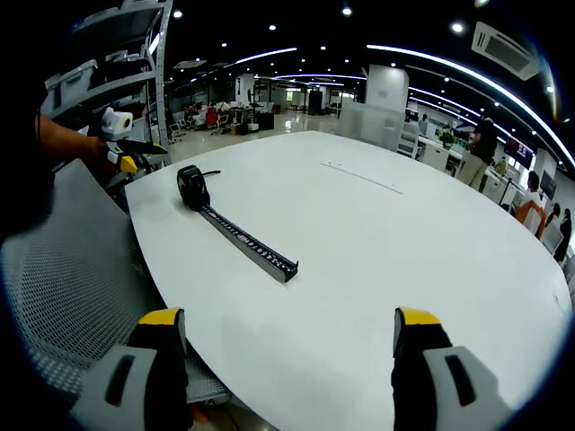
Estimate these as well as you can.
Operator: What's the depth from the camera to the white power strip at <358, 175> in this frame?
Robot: 57.3 cm
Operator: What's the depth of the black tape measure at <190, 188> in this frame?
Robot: 34.5 cm
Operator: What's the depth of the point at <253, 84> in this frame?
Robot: 503.5 cm
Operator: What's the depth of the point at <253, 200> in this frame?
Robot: 41.3 cm
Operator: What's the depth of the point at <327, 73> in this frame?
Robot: 488.7 cm
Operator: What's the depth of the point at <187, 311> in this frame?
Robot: 19.5 cm
